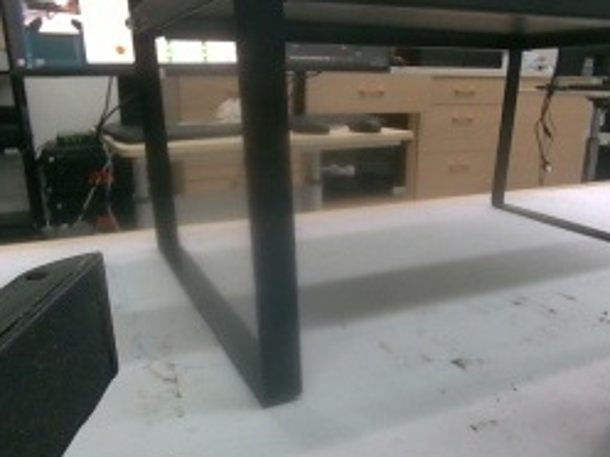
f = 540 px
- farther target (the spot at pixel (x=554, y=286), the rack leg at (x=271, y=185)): The spot at pixel (x=554, y=286).
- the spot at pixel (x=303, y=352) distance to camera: 0.225 m.
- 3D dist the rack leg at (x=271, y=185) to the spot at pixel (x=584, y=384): 0.142 m.
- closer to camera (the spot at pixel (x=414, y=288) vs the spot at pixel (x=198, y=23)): The spot at pixel (x=198, y=23).
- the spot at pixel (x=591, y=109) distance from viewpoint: 2.109 m.
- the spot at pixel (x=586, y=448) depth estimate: 0.165 m.
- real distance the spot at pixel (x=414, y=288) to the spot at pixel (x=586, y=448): 0.138 m.
